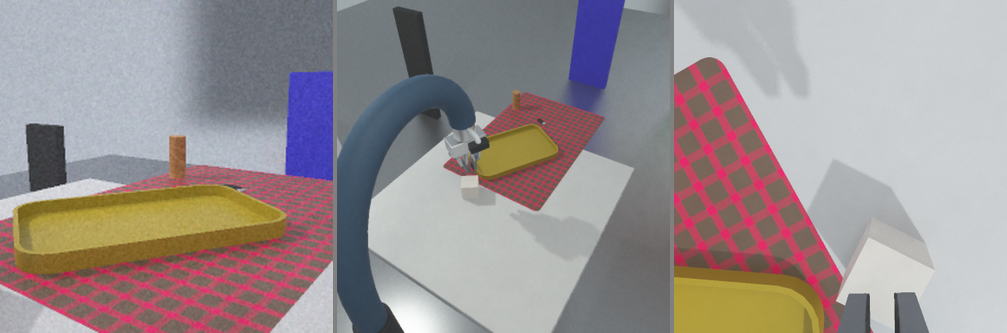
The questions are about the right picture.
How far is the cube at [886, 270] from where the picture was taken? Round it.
22cm.
